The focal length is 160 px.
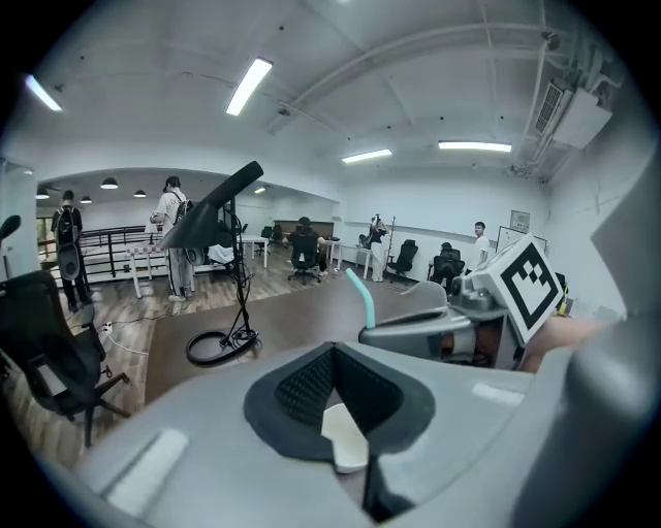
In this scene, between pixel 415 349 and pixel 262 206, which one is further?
pixel 262 206

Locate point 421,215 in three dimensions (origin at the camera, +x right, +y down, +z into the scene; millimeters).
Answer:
(2168, -1229, 3360)

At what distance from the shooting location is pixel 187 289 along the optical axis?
176.2 centimetres

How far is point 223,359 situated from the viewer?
1.055 ft

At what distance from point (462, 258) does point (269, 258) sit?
16.593 feet

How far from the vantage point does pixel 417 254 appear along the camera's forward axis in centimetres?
359.4

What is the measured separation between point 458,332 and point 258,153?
162.97 inches

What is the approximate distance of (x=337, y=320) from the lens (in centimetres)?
60.3

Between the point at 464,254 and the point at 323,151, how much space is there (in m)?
4.232

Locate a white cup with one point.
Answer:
(346, 437)

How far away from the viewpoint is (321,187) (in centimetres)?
419.5

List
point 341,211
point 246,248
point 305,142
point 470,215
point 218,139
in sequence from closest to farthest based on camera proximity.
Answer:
1. point 218,139
2. point 470,215
3. point 305,142
4. point 246,248
5. point 341,211

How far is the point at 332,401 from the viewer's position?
0.270m

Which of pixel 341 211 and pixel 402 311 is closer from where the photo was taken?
pixel 402 311

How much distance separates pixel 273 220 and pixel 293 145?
8.354 feet

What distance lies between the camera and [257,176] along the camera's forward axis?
335mm

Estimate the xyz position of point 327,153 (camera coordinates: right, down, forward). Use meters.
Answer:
(-0.099, -2.992, 3.605)

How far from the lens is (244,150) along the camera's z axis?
2.623 meters
